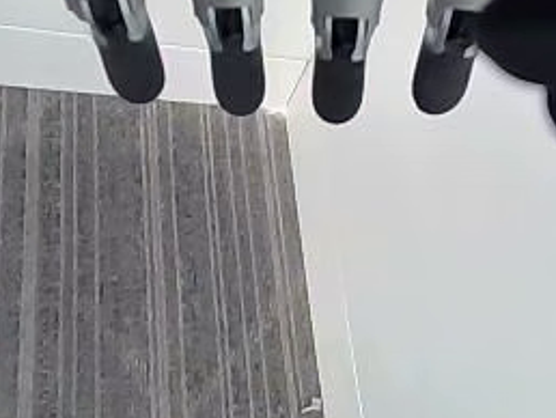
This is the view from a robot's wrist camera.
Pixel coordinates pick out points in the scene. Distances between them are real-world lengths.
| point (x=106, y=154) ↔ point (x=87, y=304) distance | 16 centimetres |
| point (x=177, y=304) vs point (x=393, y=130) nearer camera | point (x=393, y=130) |
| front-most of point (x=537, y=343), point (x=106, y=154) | point (x=537, y=343) |
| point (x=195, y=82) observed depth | 72 centimetres |
